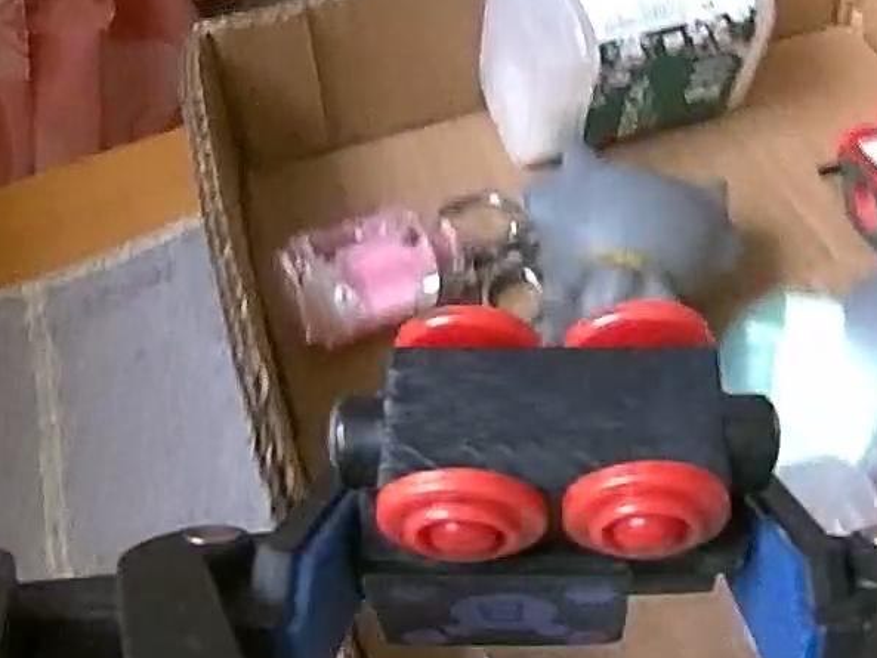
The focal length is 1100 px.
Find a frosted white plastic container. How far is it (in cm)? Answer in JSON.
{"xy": [604, 46], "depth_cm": 32.1}
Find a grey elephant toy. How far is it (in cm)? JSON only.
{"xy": [620, 234], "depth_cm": 28.2}
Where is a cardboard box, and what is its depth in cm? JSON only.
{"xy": [324, 107], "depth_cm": 35.9}
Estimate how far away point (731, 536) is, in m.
0.125
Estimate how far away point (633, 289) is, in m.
0.262
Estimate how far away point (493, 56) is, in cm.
35.3
